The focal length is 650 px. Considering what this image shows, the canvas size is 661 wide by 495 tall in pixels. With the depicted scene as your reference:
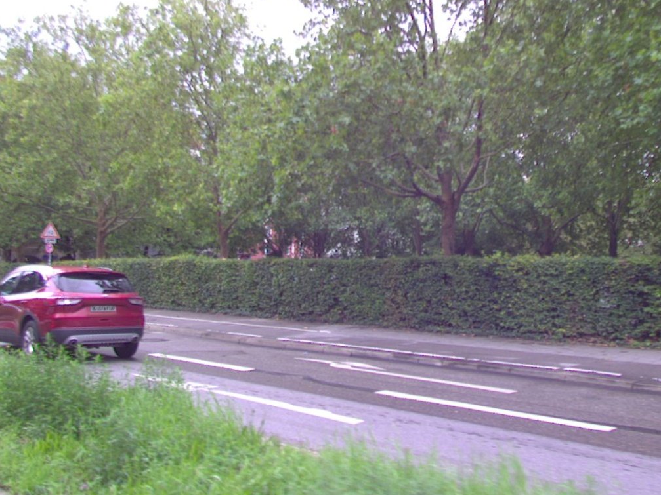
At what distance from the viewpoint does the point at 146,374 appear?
35.2ft

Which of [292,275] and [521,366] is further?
[292,275]

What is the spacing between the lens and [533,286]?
14278mm

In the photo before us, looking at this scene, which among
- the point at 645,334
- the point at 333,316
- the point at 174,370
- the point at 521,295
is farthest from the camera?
the point at 333,316

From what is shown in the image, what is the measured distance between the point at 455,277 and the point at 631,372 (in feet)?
19.5

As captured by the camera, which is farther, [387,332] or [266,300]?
[266,300]

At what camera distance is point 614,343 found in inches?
515

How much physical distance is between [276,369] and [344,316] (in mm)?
7184

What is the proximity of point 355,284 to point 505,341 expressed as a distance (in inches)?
189

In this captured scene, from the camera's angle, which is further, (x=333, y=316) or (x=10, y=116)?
(x=10, y=116)

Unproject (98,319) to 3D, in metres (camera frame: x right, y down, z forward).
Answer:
(-3.59, 1.10, 10.59)

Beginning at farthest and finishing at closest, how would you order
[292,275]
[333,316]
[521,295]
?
[292,275] > [333,316] > [521,295]

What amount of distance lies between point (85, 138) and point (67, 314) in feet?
106

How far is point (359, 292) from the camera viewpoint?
1772cm

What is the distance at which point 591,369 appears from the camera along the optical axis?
10.2m

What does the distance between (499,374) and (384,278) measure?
22.0 ft

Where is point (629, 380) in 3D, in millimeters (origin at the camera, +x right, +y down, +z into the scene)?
(4367, 1895, 9179)

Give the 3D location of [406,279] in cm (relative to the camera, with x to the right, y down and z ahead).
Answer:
(196, 80, 1655)

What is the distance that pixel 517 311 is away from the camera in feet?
47.3

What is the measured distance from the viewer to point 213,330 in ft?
60.2

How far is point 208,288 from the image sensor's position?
2306cm

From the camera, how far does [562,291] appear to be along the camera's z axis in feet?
44.7

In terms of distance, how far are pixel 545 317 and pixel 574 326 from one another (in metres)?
0.66
